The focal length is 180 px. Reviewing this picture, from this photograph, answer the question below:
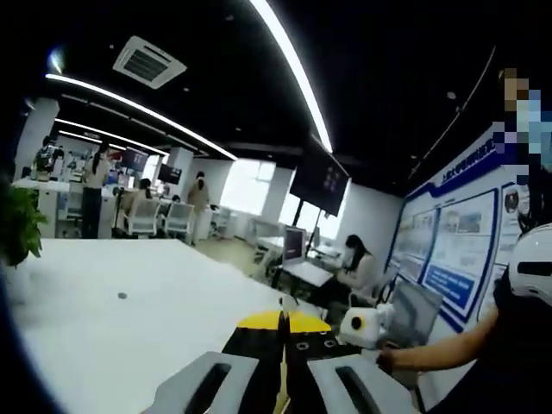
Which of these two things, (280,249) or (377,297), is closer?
(377,297)

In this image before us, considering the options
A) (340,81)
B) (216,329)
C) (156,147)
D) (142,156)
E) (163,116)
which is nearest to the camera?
(216,329)

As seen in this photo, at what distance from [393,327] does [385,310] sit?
3.666ft

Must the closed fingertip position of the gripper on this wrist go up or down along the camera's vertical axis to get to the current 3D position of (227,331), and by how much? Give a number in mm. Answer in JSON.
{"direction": "down", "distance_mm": 288}

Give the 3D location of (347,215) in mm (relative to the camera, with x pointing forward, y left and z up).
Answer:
(4530, -1600, 273)

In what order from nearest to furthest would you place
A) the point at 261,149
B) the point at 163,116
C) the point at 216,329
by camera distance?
1. the point at 216,329
2. the point at 163,116
3. the point at 261,149

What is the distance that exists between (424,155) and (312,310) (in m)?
3.035

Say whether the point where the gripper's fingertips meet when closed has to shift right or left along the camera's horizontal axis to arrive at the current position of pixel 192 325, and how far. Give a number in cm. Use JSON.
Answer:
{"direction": "left", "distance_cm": 28.6}

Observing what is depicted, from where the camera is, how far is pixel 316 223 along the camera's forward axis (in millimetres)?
2082

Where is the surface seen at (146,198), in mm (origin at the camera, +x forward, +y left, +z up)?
(1927, 1881, 366)

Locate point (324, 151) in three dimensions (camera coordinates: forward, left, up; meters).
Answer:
(0.984, -0.230, 0.433)

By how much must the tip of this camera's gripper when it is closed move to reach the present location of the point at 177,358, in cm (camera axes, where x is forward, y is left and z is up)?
(17.7, 26.4, -27.7)

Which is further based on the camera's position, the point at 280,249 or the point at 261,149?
the point at 261,149

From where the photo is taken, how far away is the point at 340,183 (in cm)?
122.9

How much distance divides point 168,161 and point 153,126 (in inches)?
65.41

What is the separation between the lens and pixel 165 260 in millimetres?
822

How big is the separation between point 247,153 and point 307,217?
2.692m

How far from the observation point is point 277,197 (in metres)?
5.239

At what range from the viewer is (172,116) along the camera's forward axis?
2.986 metres

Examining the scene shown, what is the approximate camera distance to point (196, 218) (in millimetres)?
3490

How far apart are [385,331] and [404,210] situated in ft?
14.340

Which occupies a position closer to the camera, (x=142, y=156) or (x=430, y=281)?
(x=430, y=281)

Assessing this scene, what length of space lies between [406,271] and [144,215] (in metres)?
4.071

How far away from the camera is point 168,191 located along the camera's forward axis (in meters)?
3.278

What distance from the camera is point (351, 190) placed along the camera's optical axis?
15.012ft

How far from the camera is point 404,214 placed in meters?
3.646

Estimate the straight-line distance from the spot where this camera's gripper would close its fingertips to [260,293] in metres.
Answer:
0.788
